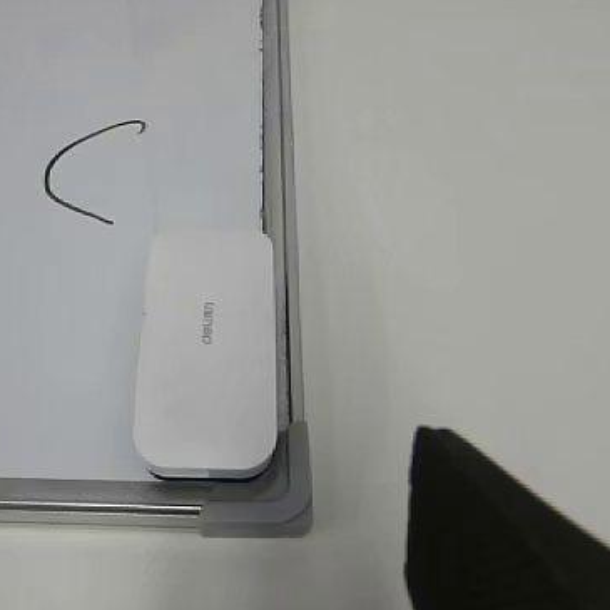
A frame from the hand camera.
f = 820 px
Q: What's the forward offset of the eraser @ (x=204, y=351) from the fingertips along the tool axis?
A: The eraser @ (x=204, y=351): 8.9 inches.
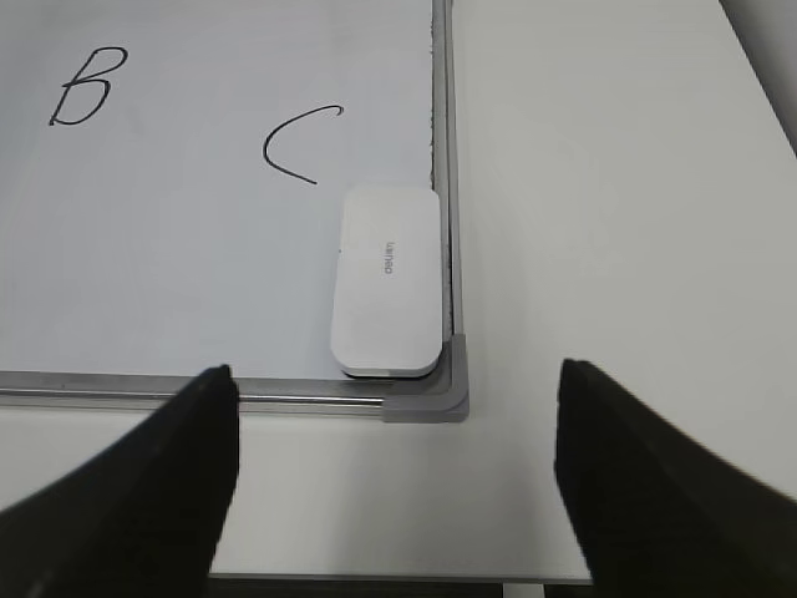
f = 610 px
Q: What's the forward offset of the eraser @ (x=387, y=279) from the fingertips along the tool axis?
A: The eraser @ (x=387, y=279): 8.7 inches.
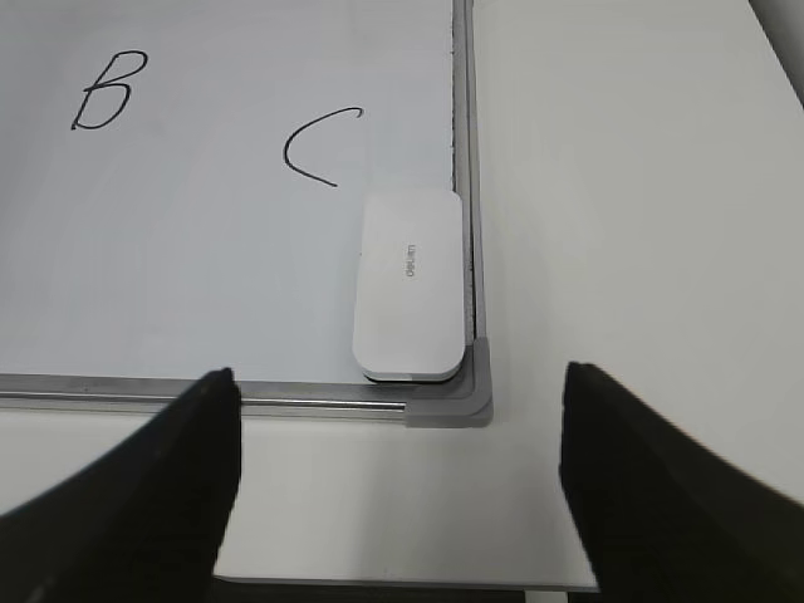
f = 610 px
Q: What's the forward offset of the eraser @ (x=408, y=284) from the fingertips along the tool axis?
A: The eraser @ (x=408, y=284): 8.6 inches.
